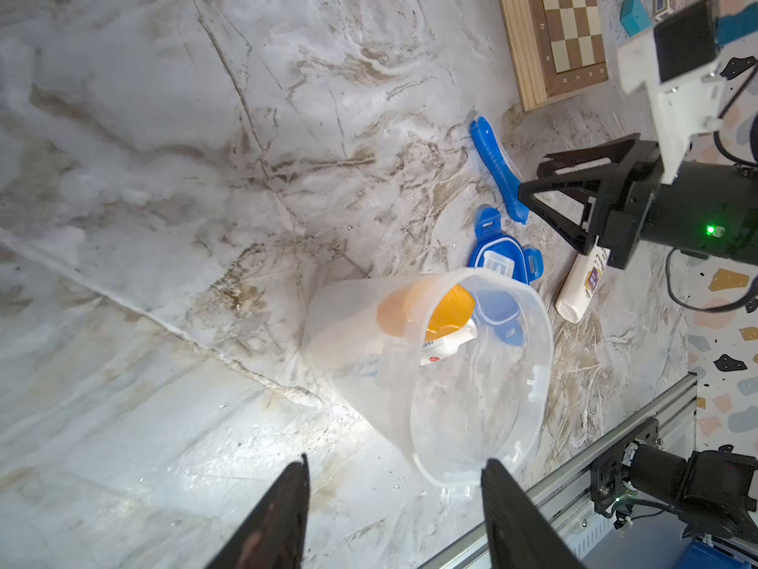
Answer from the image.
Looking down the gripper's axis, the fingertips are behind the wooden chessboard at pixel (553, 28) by 0.32 m.
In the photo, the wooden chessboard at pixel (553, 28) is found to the right of the gripper.
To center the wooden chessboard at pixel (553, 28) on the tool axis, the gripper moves 0.15 m right and 0.16 m up.
